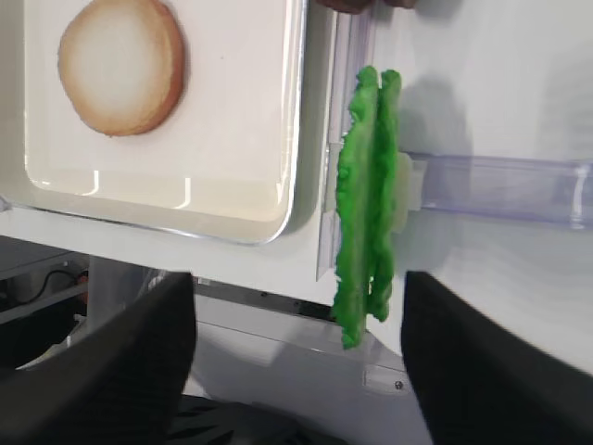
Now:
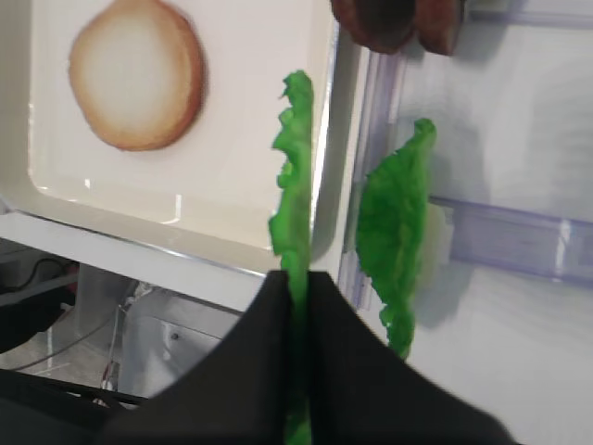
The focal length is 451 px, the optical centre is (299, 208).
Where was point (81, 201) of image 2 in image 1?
[77, 191]
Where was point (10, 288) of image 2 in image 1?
[22, 302]
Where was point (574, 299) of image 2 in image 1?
[553, 240]
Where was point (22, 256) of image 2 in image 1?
[32, 269]
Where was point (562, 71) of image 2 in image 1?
[523, 19]
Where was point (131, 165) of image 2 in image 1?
[122, 151]
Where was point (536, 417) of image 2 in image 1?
hidden
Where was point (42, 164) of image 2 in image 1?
[38, 159]
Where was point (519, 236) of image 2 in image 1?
[495, 184]
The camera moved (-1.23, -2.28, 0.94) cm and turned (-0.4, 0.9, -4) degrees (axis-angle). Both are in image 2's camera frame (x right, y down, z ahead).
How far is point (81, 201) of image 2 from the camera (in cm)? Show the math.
In image 1: (77, 191)
Lens distortion: small
With the camera's turn undone = (77, 191) rotated by (0.4, -0.9, 4) degrees = (70, 172)
Shift in y = 172 - 201 = -29 px
Pixels from centre = 172 - 208 = -36 px
Depth = (focal length * move down - pixels from centre * move ahead) / shift = (451 * (-2.28) - (-36) * 0.94) / (-29) = (-1028.28 - (-33.84)) / (-29) = -994.44 / (-29) = 34.3 cm
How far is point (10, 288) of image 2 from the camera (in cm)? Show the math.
In image 1: (22, 302)
Lens distortion: small
With the camera's turn undone = (22, 302) rotated by (0.4, -0.9, 4) degrees = (7, 280)
Shift in y = 280 - 288 = -8 px, too small to triangulate
Depth by eye ~ 121.3 cm
